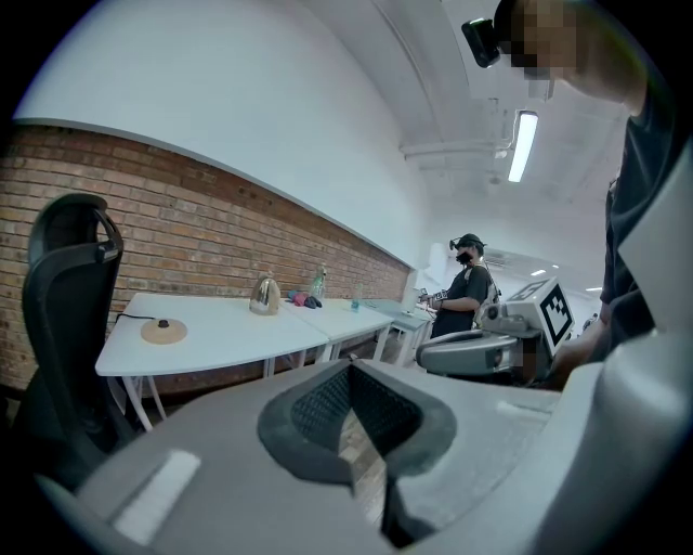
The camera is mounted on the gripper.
- Camera-to-pixel column 367, row 304 range?
- From where the picture was taken, pixel column 367, row 304 is about 1823 mm away.
- Tell me how far into the scene the kettle at pixel column 266, row 295 sits, measured from the camera.
- The distance between the lens and the kettle at pixel column 266, row 295 is 790 mm.
- Find out if the person at pixel column 465, row 292 is farther than 700 mm from the camera
- Yep.
